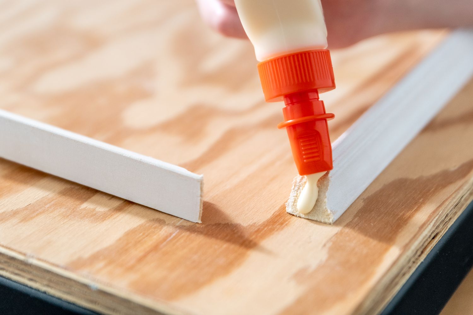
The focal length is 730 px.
The Euclidean distance from the drop of white glue at [309, 193] to the orange bottle cap at [302, 104] measures 3.5 cm.
The width of the orange bottle cap at [302, 104] is 2.6 cm.
In camera coordinates, the orange bottle cap at [302, 104] has a depth of 27.5 cm.
For the drop of white glue versus the orange bottle cap at [302, 104], the larger object is the orange bottle cap.
